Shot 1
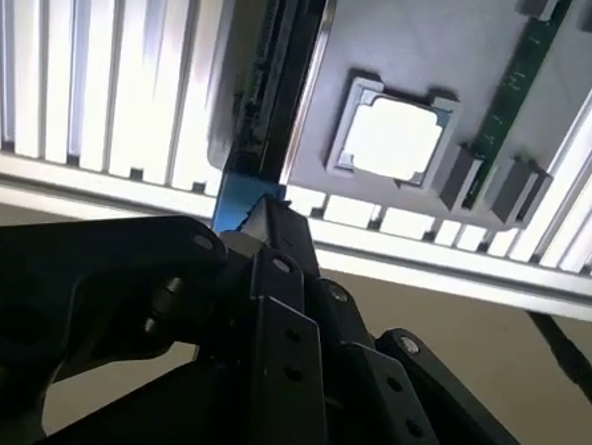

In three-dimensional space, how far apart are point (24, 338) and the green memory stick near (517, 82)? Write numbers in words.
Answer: Twelve inches
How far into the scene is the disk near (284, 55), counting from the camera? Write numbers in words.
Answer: Six inches
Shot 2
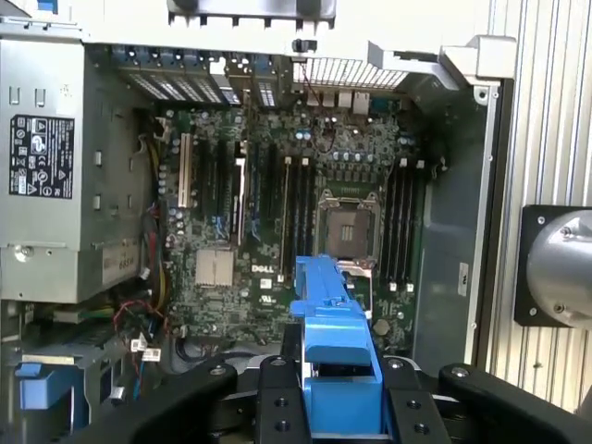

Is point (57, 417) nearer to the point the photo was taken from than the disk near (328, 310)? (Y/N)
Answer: N
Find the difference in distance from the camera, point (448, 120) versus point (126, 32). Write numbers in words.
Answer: Four inches
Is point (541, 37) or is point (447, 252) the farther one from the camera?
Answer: Point (541, 37)
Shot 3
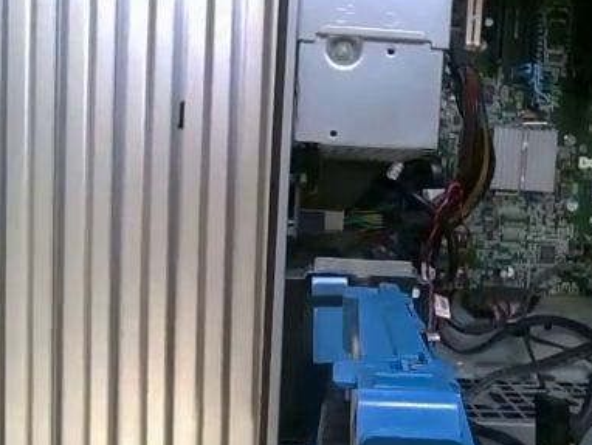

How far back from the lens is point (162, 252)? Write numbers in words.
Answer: Eighteen inches
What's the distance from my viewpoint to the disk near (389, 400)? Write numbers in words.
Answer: Five inches
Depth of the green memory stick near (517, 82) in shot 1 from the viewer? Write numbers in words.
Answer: Twelve inches
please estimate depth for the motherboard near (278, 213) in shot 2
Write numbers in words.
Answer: Eighteen inches
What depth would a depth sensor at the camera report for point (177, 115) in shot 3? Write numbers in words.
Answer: Eighteen inches
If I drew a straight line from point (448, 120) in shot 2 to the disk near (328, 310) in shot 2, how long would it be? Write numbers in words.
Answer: Thirteen inches
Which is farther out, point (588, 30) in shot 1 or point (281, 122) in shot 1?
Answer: Point (588, 30) in shot 1
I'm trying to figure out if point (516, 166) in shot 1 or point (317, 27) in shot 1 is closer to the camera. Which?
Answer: Point (317, 27) in shot 1
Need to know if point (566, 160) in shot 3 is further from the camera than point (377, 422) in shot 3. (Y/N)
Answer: Y
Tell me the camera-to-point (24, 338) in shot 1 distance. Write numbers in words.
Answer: Three inches
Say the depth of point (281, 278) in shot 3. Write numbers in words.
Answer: Eleven inches
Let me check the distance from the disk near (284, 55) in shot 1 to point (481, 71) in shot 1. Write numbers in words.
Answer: Seven inches
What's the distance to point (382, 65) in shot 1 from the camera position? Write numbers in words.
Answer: Twelve inches
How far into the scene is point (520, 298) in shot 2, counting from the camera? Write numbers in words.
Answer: Nineteen inches
